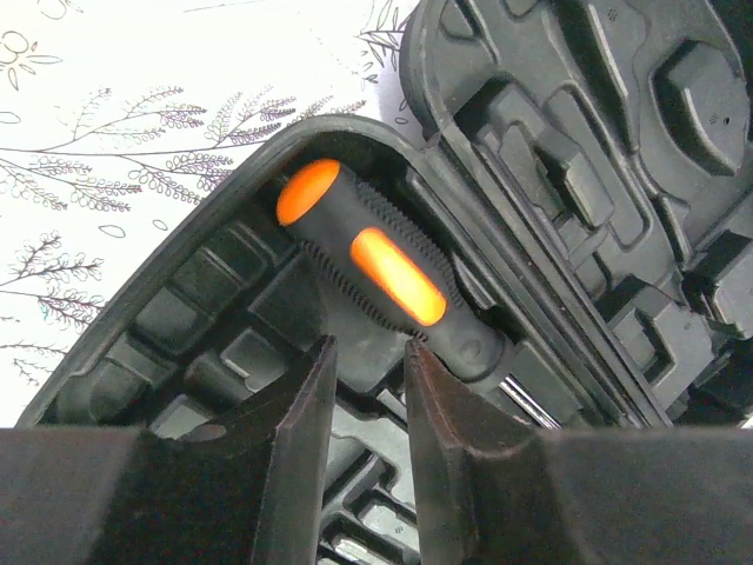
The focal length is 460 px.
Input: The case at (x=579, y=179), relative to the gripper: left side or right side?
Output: right
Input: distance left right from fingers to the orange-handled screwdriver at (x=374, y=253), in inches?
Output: 0.1 in to the right
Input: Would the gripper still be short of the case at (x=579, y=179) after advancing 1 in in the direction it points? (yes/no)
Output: yes
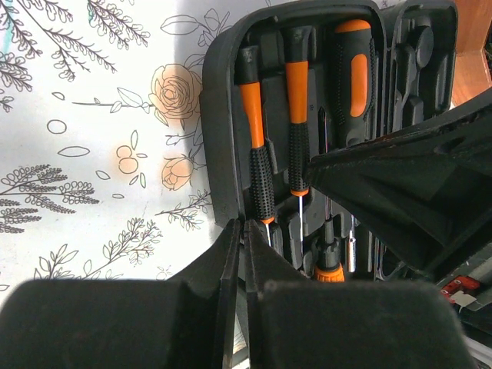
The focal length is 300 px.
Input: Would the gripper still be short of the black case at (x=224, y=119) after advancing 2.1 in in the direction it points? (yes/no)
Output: no
